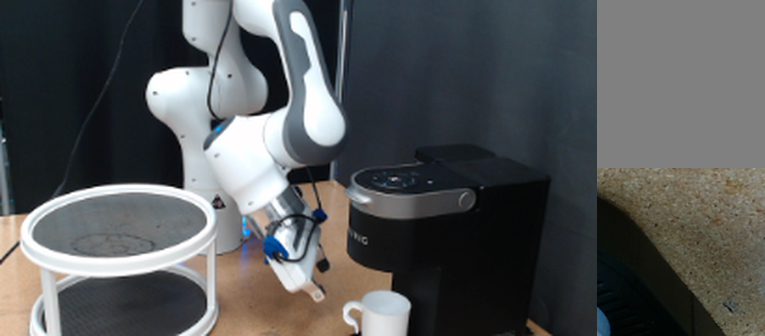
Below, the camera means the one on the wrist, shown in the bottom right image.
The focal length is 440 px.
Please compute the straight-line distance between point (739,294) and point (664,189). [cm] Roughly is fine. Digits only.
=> 8
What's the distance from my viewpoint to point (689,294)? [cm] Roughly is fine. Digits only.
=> 21
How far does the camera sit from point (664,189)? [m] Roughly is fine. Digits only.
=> 0.17
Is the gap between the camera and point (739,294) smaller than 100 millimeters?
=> No.
